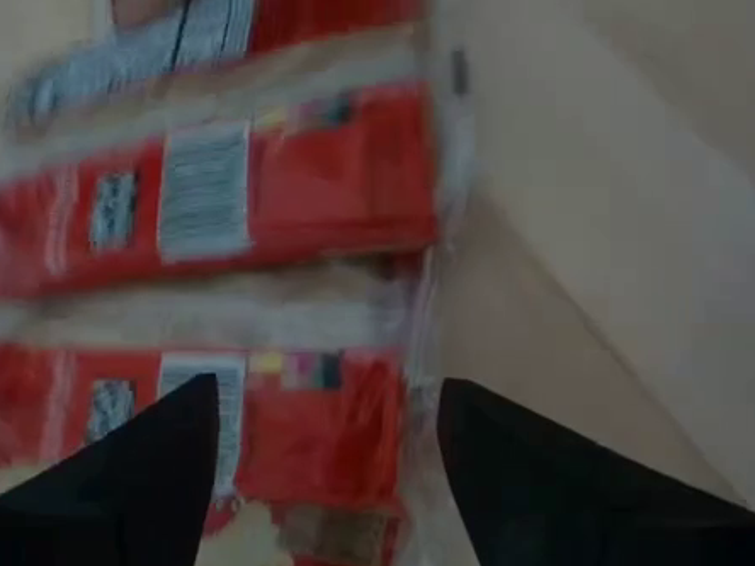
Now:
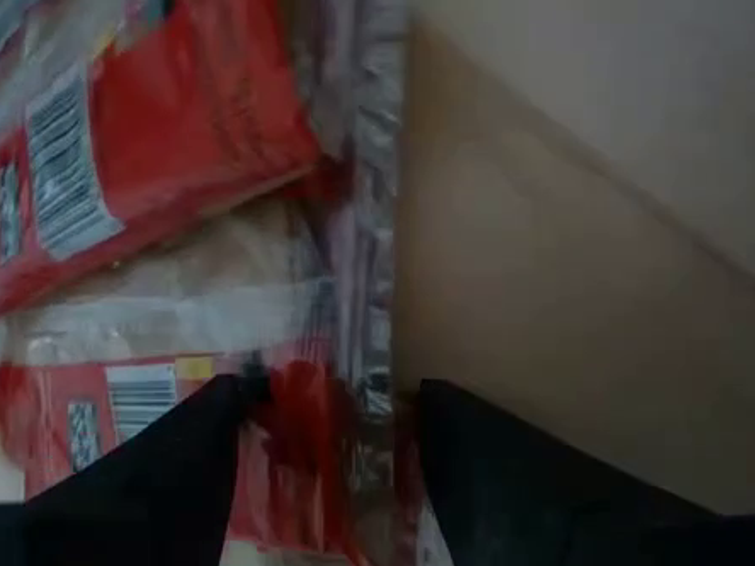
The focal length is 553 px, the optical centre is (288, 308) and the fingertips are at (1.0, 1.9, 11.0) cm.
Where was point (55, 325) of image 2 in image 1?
[104, 314]
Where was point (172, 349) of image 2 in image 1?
[251, 343]
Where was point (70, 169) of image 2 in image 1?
[213, 195]
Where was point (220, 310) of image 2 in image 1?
[311, 319]
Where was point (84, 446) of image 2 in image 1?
[107, 422]
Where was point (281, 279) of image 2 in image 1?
[374, 305]
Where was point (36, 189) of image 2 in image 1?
[164, 201]
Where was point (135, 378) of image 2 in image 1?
[196, 364]
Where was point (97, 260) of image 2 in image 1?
[203, 269]
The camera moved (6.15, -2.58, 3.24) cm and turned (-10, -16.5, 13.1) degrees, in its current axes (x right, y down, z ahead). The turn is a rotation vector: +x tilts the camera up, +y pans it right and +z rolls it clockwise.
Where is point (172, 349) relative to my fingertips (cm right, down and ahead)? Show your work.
Same point in image 1: (251, 343)
Lens distortion: small
Without the rotation = (251, 343) rotated by (10, 16.5, -13.1) degrees = (409, 235)
Parallax in x = 409 - 172 = 237 px
Pixels from centre = 409 - 288 = 121 px
Depth = (focal length * move right - pixels from centre * move ahead) / parallax = (553 * 6.15 - 121 * 3.24) / 237 = (3400.95 - 392.04) / 237 = 3008.91 / 237 = 12.7 cm
Right of the camera = (x - centre x) * depth / focal length = (172 - 288) * 12.7 / 553 = -2.7 cm
Down from the camera = (y - centre y) * depth / focal length = (349 - 308) * 12.7 / 553 = 0.9 cm
Offset = (right, down, depth) - fingertips = (-2.7, 0.9, 12.7) - (1.0, 1.9, 11.0) = (-3.7, -1.0, 1.7) cm
Between the fingers? no
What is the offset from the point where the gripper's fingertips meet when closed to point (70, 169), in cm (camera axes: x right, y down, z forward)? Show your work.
Same point in image 1: (213, 195)
Lens distortion: small
Without the rotation = (213, 195) rotated by (10, 16.5, -13.1) degrees = (336, 93)
Parallax in x = 336 - 70 = 266 px
Pixels from centre = 336 - 288 = 48 px
Depth = (focal length * move right - pixels from centre * move ahead) / parallax = (553 * 6.15 - 48 * 3.24) / 266 = (3400.95 - 155.52) / 266 = 3245.43 / 266 = 12.2 cm
Right of the camera = (x - centre x) * depth / focal length = (70 - 288) * 12.2 / 553 = -4.8 cm
Down from the camera = (y - centre y) * depth / focal length = (169 - 308) * 12.2 / 553 = -3.1 cm
Offset = (right, down, depth) - fingertips = (-4.8, -3.1, 12.2) - (1.0, 1.9, 11.0) = (-5.8, -5.0, 1.2) cm
Between the fingers? no
